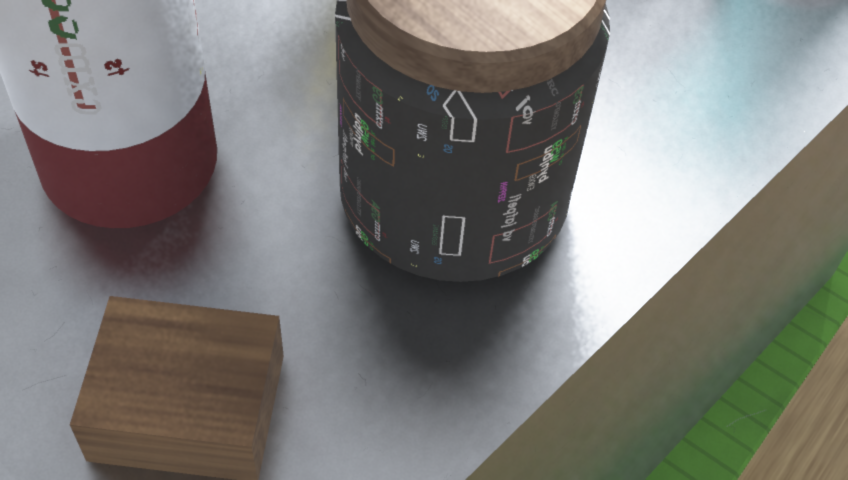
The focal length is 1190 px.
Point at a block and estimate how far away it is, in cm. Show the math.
Location: (180, 389)
Edges: (84, 376), (274, 399)
Size in pixels = sqrt((274 - 84)**2 + (399 - 376)**2) = 191 px
Real size ~ 5.4 cm
Distance = focal length * real size / size in pixels = 1190 * 5.4 / 191 = 33.6 cm
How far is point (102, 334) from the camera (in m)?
0.339
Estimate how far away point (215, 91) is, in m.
0.424
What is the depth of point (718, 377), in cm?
62.6
